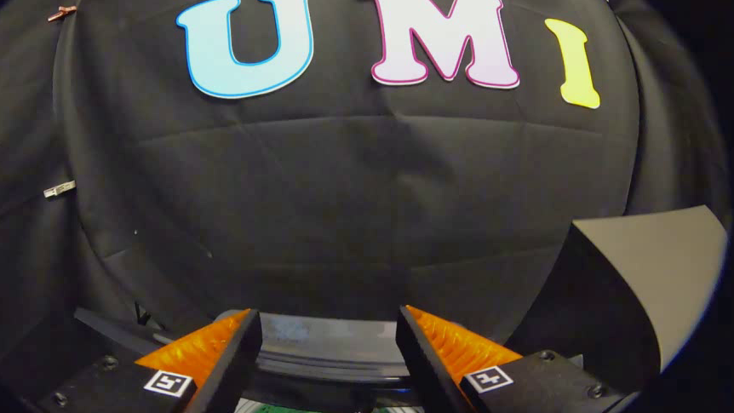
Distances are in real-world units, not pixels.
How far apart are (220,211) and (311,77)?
1.292 feet

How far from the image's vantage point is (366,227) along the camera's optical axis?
0.618m

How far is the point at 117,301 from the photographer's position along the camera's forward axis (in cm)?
61.5

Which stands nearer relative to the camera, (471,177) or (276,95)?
(276,95)

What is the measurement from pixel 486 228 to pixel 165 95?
83.3cm

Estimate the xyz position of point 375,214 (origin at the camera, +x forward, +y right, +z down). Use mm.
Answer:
(607, 20, 19)

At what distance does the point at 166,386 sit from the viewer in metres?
0.050

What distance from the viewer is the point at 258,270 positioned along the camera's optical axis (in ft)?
2.125

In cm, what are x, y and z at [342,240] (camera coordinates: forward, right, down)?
(62.6, -5.4, 8.9)

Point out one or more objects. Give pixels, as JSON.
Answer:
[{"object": "raised lid", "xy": [323, 344]}]

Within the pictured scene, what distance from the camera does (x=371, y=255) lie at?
2.126 ft

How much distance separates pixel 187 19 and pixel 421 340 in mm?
739

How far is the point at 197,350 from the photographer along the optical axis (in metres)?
0.085

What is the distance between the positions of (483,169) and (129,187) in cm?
87.9

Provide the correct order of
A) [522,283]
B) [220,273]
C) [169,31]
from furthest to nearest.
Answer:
1. [522,283]
2. [220,273]
3. [169,31]

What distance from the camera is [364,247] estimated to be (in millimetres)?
637

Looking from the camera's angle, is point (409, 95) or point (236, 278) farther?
point (236, 278)

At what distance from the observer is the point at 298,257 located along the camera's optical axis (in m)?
0.638
